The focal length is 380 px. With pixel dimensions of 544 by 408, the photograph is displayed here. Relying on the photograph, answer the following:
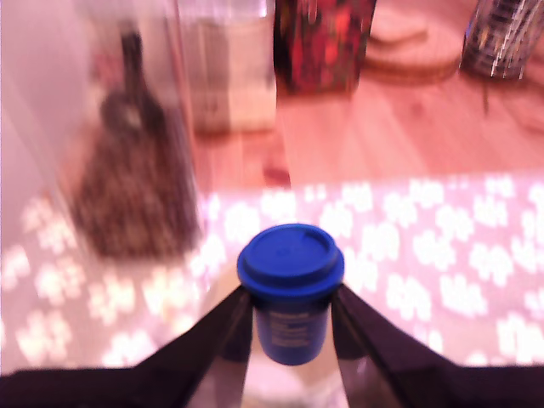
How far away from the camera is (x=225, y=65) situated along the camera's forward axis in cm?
38.0

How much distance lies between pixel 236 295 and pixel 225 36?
31.0 cm

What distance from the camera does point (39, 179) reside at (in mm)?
359

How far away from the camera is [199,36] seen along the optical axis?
359 mm

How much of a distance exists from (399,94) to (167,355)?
495 millimetres

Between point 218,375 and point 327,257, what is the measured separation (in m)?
0.045

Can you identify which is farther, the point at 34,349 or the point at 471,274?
the point at 471,274

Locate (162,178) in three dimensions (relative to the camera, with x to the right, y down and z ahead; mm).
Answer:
(-70, -18, 242)

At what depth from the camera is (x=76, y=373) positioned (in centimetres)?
5.5

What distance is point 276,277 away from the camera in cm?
10.5

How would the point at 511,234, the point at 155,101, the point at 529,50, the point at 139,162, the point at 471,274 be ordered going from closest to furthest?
the point at 155,101 → the point at 139,162 → the point at 471,274 → the point at 511,234 → the point at 529,50

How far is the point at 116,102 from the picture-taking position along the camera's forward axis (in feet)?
0.659

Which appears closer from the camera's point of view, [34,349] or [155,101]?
[155,101]

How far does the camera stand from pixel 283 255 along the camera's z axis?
114mm

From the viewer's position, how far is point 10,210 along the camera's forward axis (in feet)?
1.083

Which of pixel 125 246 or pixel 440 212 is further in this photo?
pixel 440 212

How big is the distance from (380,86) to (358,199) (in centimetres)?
23.4

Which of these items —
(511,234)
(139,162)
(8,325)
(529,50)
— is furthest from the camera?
(529,50)

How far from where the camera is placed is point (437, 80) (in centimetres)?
53.3

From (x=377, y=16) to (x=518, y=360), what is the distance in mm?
501

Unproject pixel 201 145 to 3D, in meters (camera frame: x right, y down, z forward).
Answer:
(-0.079, -0.067, 0.413)

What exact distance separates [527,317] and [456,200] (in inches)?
4.78

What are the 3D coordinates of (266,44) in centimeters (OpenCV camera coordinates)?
(-0.8, -16.5, 38.9)
